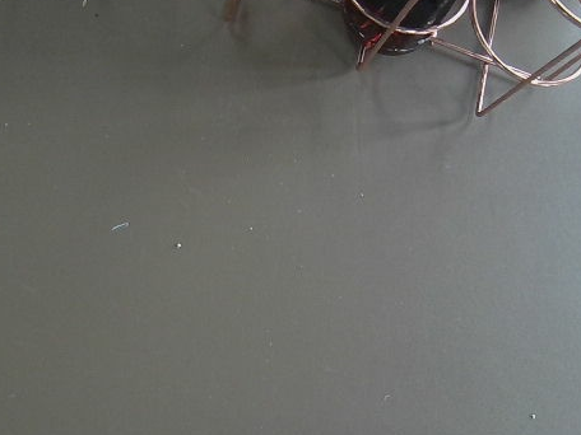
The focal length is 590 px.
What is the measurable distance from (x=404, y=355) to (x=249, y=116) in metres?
0.17

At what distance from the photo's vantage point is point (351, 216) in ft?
1.21

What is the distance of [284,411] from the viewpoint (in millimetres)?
335

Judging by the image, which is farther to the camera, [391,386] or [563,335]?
[563,335]

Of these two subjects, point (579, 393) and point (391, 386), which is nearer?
point (391, 386)

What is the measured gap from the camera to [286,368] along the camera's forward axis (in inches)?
13.39

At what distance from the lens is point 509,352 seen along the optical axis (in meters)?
0.38

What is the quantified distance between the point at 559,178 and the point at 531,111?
0.171 ft

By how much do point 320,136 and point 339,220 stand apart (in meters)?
0.06

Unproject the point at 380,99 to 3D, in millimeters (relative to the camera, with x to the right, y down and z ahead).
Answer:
(59, -78, 391)

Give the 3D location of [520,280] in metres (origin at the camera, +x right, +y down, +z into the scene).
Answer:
(0.153, 0.042, 0.388)

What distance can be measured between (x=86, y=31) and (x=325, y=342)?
23.1 centimetres

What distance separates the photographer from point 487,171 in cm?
39.9

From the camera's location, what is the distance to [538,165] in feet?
1.34

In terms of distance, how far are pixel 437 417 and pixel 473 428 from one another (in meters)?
0.03

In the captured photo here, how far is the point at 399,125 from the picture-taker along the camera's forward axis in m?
0.39

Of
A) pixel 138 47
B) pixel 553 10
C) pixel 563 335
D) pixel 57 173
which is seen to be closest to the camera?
pixel 57 173

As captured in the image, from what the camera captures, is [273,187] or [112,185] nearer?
[112,185]

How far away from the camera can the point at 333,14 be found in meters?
0.40

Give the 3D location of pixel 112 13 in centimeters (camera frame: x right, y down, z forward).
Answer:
(-10.6, -12.2, 36.0)

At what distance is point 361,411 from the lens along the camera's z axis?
34.5 cm

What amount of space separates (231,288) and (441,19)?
0.669 feet

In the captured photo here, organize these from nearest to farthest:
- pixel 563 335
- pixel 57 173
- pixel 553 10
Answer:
pixel 57 173
pixel 563 335
pixel 553 10
